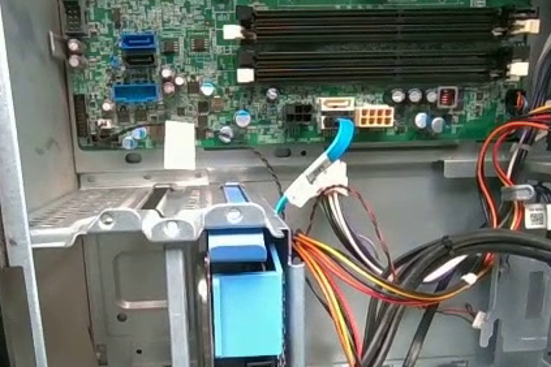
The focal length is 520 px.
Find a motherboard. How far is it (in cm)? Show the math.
Location: (257, 42)
Endpoints: (65, 44), (526, 44)
Span in the image = 526 - 65 = 461 px
True span: about 24.3 cm
Distance = focal length * true span / span in the image = 520 * 24.3 / 461 = 27.4 cm
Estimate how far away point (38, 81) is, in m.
0.231
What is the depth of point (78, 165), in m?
0.292
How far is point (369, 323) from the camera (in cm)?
27.5
